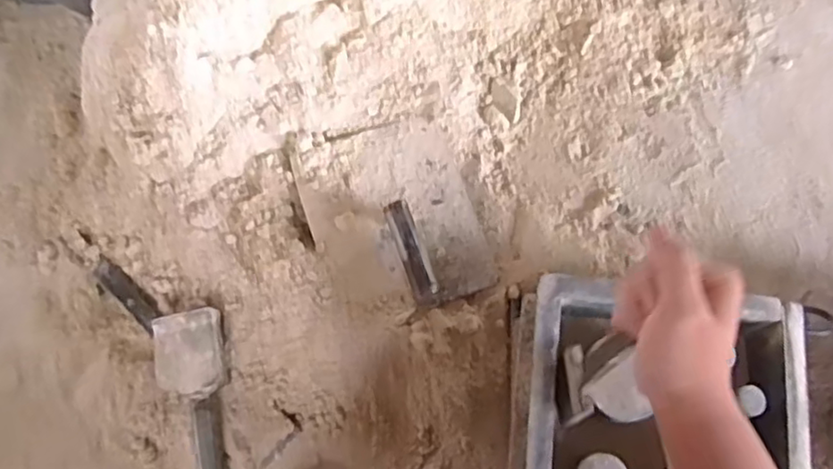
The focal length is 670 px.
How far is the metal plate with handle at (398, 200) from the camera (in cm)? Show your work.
Opposite edges: (357, 128), (424, 307)
Physical size ≈ 19.4 cm
Apparent size = √((424 - 357)² + (307 - 128)²) = 191 px
Distance = focal length · physical size / apparent size = 670 · 19.4 / 191 = 68.1 cm
